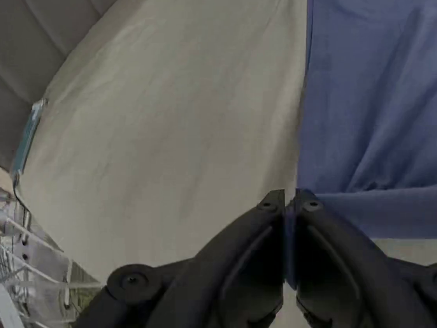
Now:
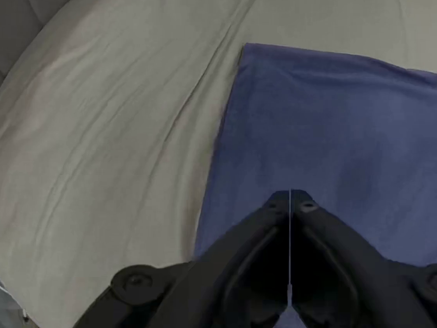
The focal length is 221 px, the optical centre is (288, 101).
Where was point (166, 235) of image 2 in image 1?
[259, 119]
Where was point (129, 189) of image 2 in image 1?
[220, 91]
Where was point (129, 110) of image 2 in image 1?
[214, 41]
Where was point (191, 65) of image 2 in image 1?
[264, 6]
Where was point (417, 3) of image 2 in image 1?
out of view
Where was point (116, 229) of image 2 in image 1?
[205, 127]
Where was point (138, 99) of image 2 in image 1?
[222, 33]
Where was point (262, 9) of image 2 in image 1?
out of view
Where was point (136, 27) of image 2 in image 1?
out of view
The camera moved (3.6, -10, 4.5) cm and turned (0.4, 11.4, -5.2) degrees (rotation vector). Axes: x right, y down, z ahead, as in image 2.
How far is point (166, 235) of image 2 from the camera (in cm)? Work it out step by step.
Same point in image 1: (259, 119)
Lens distortion: too large to triangulate
Estimated depth ≈ 14.8 cm
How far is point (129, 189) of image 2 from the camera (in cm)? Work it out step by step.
Same point in image 1: (220, 91)
Lens distortion: too large to triangulate
Estimated depth ≈ 16.4 cm
